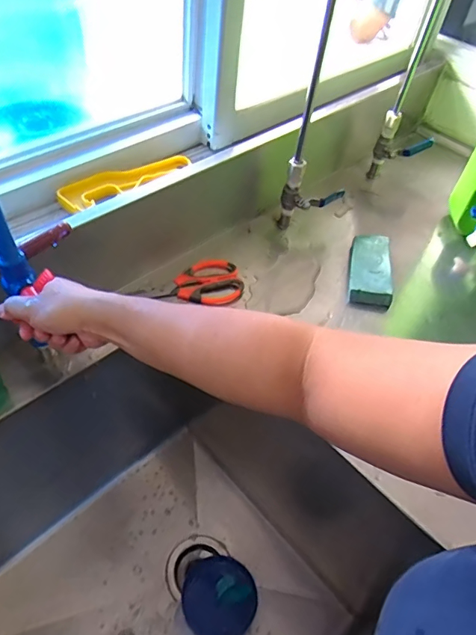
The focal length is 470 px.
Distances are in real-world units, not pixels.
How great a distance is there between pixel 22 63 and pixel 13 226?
0.26 m

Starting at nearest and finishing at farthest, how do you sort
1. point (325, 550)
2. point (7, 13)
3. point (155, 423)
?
1. point (7, 13)
2. point (325, 550)
3. point (155, 423)

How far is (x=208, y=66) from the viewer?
674 mm

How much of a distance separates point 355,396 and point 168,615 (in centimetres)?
65.5

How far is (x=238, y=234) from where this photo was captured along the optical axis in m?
0.81

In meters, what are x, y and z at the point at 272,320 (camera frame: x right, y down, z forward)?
(0.029, 0.002, 0.394)

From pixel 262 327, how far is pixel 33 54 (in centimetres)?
57.3

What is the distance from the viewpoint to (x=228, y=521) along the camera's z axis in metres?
0.89

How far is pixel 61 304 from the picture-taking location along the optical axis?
454 mm

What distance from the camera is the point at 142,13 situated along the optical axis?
0.70m

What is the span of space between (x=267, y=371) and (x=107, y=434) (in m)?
1.01

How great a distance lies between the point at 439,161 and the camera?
113.6cm

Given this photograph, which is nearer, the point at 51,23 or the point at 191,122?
the point at 51,23

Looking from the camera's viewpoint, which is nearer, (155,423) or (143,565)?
(143,565)

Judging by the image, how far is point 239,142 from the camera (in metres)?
0.76

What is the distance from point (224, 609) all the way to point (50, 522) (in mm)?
732

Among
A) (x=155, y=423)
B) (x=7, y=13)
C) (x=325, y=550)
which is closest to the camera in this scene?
(x=7, y=13)

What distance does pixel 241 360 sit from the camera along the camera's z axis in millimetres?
388

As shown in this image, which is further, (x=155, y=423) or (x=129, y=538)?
(x=155, y=423)

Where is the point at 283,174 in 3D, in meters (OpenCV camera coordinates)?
(0.079, -0.250, 0.813)

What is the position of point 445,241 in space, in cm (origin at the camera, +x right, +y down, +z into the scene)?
(37.7, -13.8, 86.1)

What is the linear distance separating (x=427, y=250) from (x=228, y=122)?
41.7 centimetres

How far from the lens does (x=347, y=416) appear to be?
12.99 inches
